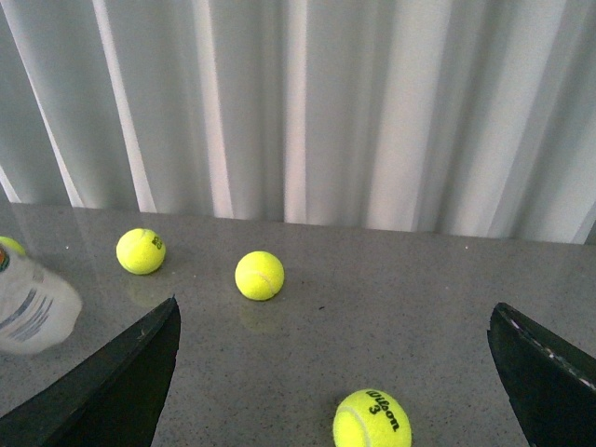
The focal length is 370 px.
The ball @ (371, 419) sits 300 mm from the camera.
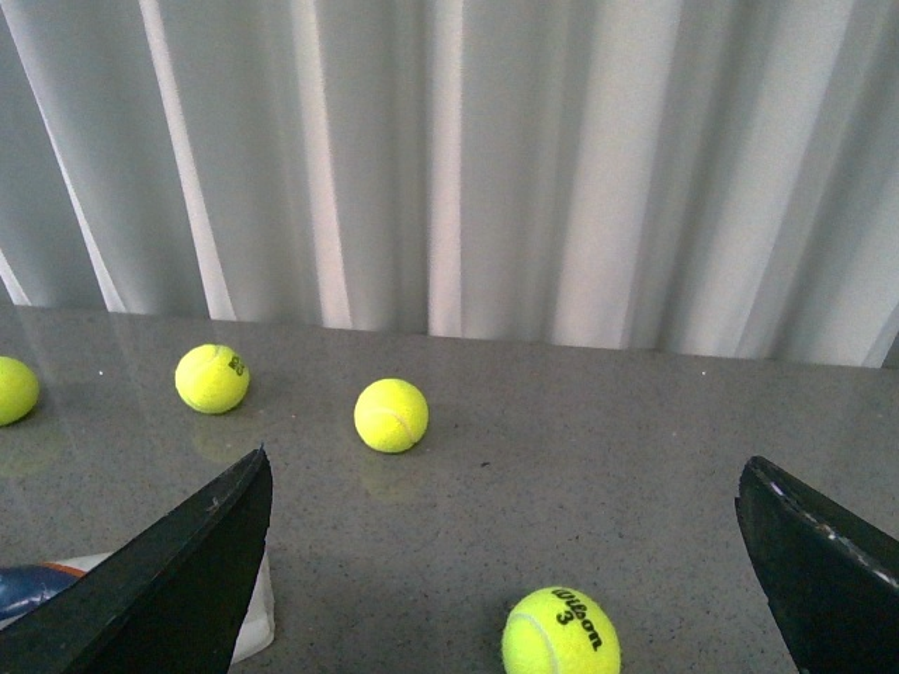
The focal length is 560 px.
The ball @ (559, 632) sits 300 mm from the camera.
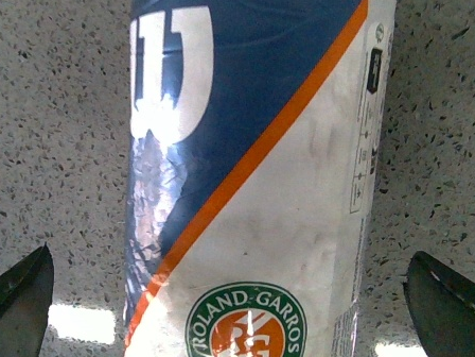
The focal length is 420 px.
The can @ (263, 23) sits 85 mm from the camera.
